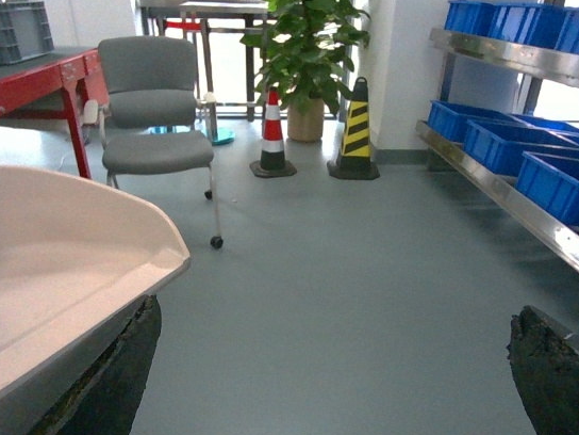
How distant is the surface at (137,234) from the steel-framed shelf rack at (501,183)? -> Around 1990 mm
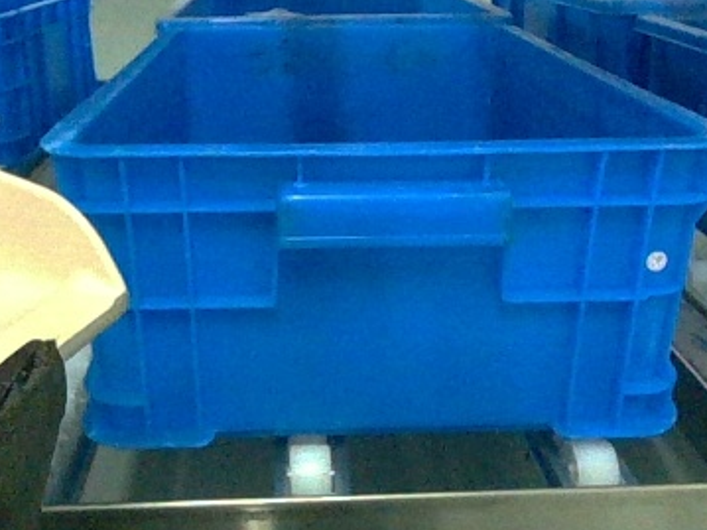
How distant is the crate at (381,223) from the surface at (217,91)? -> Around 442 mm
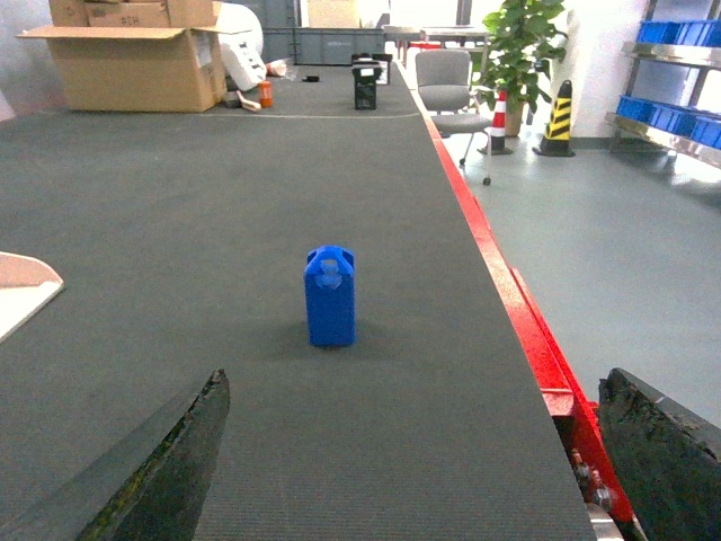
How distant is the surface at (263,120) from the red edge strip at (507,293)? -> Around 1112 mm
